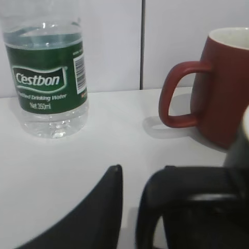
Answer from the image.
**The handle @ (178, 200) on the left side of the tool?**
no

